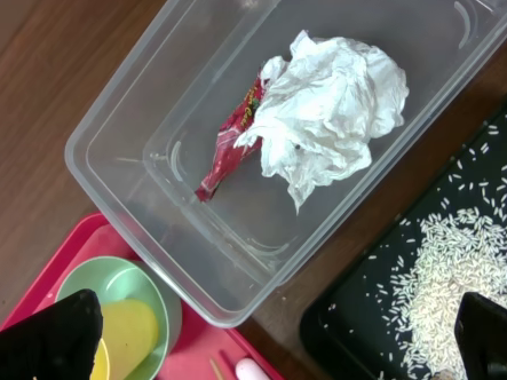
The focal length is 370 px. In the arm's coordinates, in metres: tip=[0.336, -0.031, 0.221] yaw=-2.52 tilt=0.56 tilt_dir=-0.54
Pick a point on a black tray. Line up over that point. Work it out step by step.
Black tray: pixel (346, 334)
Where the gripper would land: (345, 234)
Gap right in the image ≈ 0.000 m
Gap up in the image ≈ -0.084 m
Image right, in the arm's axes = (cos(yaw), sin(yaw)) = (cos(-2.52), sin(-2.52)) = (-0.813, -0.582)
Image up, in the arm's axes = (-sin(yaw), cos(yaw)) = (0.582, -0.813)
Move = gap right · image right + gap up · image up = 0.000 · (-0.813, -0.582) + (-0.084) · (0.582, -0.813) = (-0.049, 0.068) m
New position = tip + move = (0.336, -0.031) + (-0.049, 0.068) = (0.287, 0.037) m
Distance to move = √((-0.049)² + 0.068²) = 0.084 m
Lined up to begin with (within 0.02 m)? 0.084 ≥ 0.02, so no
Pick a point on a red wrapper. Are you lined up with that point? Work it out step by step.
Red wrapper: pixel (229, 157)
Where the gripper would land: (345, 234)
Gap right in the image ≈ -0.098 m
Gap up in the image ≈ 0.068 m
Image right, in the arm's axes = (cos(yaw), sin(yaw)) = (cos(-2.52), sin(-2.52)) = (-0.813, -0.582)
Image up, in the arm's axes = (-sin(yaw), cos(yaw)) = (0.582, -0.813)
Move = gap right · image right + gap up · image up = -0.098 · (-0.813, -0.582) + 0.068 · (0.582, -0.813) = (0.119, 0.002) m
New position = tip + move = (0.336, -0.031) + (0.119, 0.002) = (0.455, -0.029) m
Distance to move = √(0.119² + 0.002²) = 0.119 m
Lined up (within 0.02 m)? 0.119 ≥ 0.02, so no
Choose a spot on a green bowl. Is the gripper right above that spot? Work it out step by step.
Green bowl: pixel (107, 275)
Where the gripper would land: (345, 234)
Gap right in the image ≈ -0.216 m
Gap up in the image ≈ -0.040 m
Image right, in the arm's axes = (cos(yaw), sin(yaw)) = (cos(-2.52), sin(-2.52)) = (-0.813, -0.582)
Image up, in the arm's axes = (-sin(yaw), cos(yaw)) = (0.582, -0.813)
Move = gap right · image right + gap up · image up = -0.216 · (-0.813, -0.582) + (-0.040) · (0.582, -0.813) = (0.152, 0.158) m
New position = tip + move = (0.336, -0.031) + (0.152, 0.158) = (0.488, 0.127) m
Distance to move = √(0.152² + 0.158²) = 0.219 m
Lined up (within 0.02 m)? 0.219 ≥ 0.02, so no
